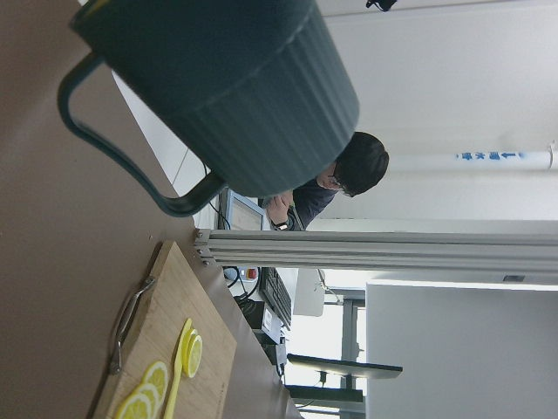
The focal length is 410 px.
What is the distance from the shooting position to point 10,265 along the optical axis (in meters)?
0.32

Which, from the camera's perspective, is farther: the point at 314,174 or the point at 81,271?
the point at 81,271

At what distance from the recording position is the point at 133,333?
0.47 meters

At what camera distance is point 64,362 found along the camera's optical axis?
1.230ft

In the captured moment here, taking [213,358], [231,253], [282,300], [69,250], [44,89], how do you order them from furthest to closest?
[282,300]
[213,358]
[231,253]
[69,250]
[44,89]

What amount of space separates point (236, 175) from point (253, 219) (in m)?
1.02

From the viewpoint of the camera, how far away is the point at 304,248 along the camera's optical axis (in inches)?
23.28

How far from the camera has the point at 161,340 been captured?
51.3cm

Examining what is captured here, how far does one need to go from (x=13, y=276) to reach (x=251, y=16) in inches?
11.92

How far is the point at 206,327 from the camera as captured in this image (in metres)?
0.64

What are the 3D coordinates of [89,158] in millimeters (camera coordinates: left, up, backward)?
(191, 54, -407)

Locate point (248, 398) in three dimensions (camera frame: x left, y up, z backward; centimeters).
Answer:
(6.8, -41.5, -90.3)

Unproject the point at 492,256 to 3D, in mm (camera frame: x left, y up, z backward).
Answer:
(-289, -60, -550)

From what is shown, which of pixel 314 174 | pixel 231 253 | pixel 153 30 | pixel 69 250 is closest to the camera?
pixel 153 30

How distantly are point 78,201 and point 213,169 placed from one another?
0.889ft

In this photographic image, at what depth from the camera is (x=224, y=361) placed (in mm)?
724

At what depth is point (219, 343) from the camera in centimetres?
69.7

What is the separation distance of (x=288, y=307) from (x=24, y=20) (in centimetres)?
146.5

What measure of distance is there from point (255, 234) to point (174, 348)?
0.19 m

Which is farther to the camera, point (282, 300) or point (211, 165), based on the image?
point (282, 300)

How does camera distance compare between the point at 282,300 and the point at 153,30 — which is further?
the point at 282,300

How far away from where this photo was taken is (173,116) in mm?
151
